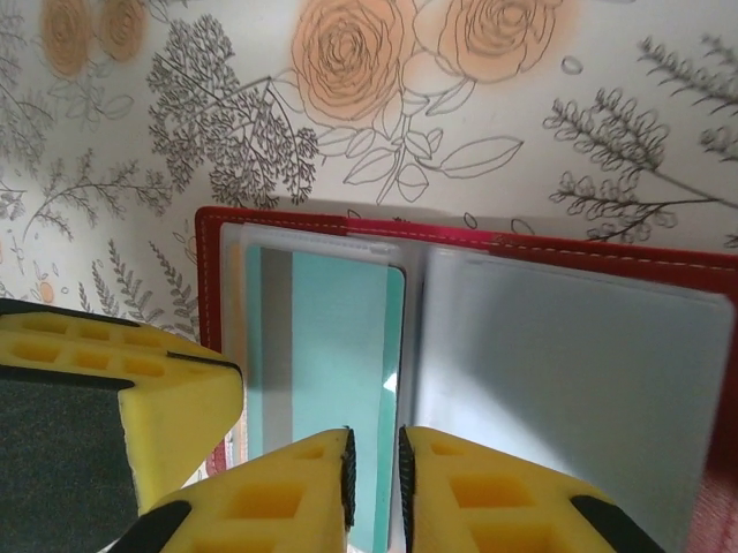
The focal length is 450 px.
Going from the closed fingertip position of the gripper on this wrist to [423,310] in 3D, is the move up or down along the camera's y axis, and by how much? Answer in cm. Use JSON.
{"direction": "up", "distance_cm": 2.6}

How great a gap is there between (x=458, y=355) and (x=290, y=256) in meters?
0.056

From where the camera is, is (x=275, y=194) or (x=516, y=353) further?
(x=275, y=194)

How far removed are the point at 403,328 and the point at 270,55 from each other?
0.303 feet

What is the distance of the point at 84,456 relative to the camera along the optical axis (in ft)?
0.321

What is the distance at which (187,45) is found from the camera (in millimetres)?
155

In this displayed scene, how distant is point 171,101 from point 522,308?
0.142m

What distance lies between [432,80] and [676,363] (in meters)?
0.085

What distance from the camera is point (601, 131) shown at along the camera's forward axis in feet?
0.316

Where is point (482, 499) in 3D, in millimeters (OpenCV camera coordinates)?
(18, 36, 72)

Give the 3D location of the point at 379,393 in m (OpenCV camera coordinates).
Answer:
(0.002, 0.032, 0.124)

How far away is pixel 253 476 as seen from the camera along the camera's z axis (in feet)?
0.229

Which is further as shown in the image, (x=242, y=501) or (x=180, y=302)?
(x=180, y=302)

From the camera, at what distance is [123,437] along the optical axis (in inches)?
3.98

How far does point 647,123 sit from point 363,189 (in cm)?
7.0

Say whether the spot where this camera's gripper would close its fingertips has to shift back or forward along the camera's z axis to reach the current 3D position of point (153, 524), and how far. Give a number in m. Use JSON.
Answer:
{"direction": "back", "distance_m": 0.037}

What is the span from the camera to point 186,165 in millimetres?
165

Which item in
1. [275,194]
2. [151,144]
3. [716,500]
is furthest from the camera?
[151,144]

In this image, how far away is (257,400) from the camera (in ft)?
0.488

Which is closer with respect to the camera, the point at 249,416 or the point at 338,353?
the point at 338,353

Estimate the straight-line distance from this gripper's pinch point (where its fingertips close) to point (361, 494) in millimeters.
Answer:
48

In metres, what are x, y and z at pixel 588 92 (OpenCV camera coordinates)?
(0.047, -0.040, 0.096)

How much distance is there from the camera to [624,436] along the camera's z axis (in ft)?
0.324

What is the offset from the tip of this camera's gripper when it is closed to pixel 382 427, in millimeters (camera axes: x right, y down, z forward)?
(2, 7, 32)

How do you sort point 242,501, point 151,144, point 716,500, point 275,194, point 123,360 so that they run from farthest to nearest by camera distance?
point 151,144 > point 275,194 > point 123,360 > point 716,500 > point 242,501

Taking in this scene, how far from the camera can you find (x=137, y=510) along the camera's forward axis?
106 millimetres

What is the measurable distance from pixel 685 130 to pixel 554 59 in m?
0.031
